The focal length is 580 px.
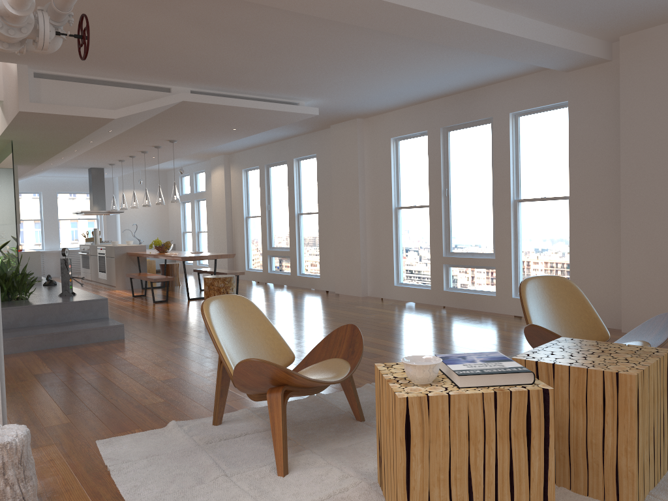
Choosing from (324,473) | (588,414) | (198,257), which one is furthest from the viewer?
(198,257)

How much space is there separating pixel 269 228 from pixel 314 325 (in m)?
5.30

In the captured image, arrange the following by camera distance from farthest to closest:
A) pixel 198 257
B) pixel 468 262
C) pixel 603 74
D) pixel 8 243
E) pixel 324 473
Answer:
pixel 198 257
pixel 8 243
pixel 468 262
pixel 603 74
pixel 324 473

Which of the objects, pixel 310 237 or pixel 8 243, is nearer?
pixel 8 243

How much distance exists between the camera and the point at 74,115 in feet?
18.8

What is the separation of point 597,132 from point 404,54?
2102mm

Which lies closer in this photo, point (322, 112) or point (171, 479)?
point (171, 479)

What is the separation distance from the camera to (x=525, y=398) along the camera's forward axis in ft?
6.56

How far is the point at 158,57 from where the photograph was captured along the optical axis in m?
5.35

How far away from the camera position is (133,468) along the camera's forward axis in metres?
2.69

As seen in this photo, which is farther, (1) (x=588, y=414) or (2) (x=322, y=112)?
(2) (x=322, y=112)

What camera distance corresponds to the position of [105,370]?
4.61 m

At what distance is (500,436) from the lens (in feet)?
6.55

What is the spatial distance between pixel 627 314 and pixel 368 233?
4108 millimetres

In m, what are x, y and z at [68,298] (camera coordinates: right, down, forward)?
(-2.99, 0.54, 6.51)

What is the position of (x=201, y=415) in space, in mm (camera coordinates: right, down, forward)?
(-784, 981, 3432)

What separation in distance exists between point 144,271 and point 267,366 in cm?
930

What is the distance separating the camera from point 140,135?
8.60 meters

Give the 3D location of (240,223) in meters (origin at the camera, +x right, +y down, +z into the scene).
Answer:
(-2.00, -0.58, 12.35)

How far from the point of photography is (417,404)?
1.96 meters

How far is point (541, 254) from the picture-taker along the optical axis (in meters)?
6.47

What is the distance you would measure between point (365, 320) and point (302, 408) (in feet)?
10.6

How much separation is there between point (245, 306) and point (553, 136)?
4.48 metres
